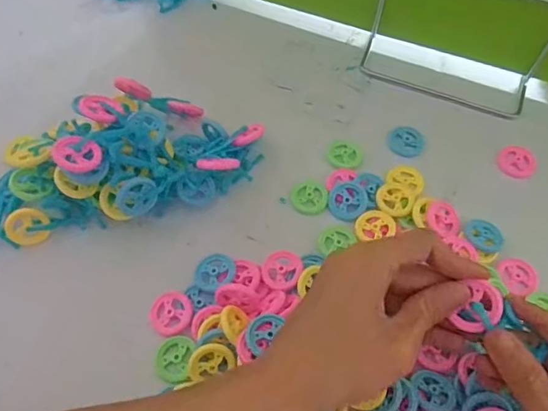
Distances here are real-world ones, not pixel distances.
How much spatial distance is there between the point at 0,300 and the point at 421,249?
293mm

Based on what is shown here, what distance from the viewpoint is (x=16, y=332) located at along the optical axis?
352 mm

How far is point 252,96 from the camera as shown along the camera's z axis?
446mm

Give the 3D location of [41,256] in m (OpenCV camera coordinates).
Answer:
(-0.173, 0.038, 0.366)

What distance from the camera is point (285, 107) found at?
1.446 ft

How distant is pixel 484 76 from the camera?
0.46 meters

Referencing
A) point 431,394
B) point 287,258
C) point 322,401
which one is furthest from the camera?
point 287,258

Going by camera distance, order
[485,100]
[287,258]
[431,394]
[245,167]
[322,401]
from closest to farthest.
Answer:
[322,401], [431,394], [287,258], [245,167], [485,100]

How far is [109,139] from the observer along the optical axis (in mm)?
338

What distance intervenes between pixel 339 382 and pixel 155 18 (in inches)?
15.81

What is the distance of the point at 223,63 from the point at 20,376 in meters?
0.31

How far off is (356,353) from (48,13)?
44.5 cm

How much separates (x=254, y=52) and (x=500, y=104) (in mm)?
233

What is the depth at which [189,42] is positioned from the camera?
0.47 metres

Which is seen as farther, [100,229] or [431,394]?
[100,229]

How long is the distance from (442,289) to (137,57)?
1.105ft

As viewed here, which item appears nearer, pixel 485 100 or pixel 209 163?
pixel 209 163

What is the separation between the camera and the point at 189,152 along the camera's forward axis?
39.6 cm

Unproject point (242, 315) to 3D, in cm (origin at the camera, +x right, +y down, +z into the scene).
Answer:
(-2.1, 7.3, 32.9)

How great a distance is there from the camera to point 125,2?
0.50 meters

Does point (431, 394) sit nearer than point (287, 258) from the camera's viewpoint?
Yes

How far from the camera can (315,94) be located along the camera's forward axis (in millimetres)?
449

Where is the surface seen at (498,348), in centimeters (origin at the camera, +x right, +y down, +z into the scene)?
(11.6, 7.4, 25.5)
